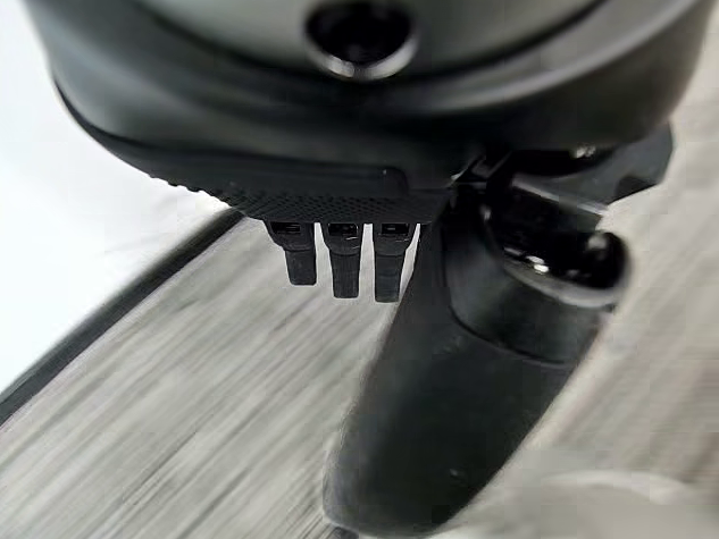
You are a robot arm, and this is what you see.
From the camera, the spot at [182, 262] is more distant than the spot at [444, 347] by 48.8 cm.
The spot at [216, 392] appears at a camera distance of 52.1 cm.
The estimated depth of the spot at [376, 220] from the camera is 7.7 cm.
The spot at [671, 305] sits 55.6 cm from the camera.
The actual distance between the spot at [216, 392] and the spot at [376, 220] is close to 53.2 cm.
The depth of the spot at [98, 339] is 53.4 cm.
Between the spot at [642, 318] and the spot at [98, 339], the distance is 86.5 cm.
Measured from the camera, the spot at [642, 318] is 55.0 cm away.
